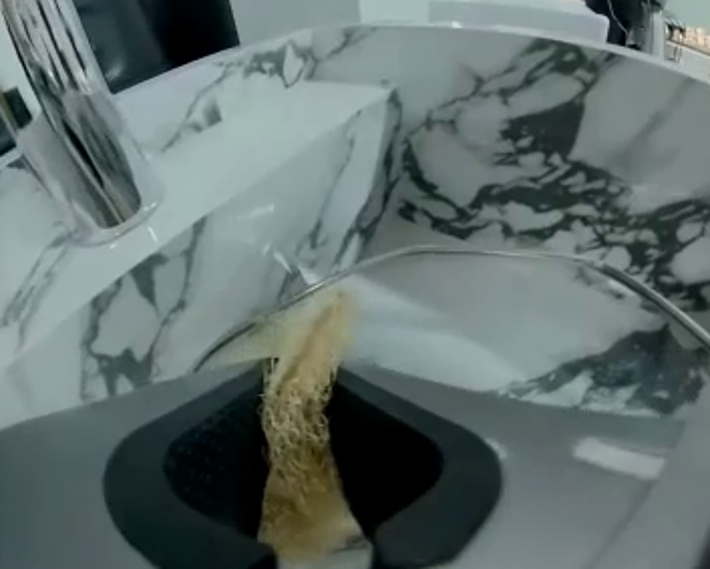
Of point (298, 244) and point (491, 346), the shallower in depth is point (298, 244).
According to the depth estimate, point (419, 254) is 0.264 metres from the camera.
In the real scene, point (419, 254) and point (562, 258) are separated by 0.114 metres, point to point.
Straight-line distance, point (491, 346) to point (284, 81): 0.244 metres.
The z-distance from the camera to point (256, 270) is 0.150 metres.
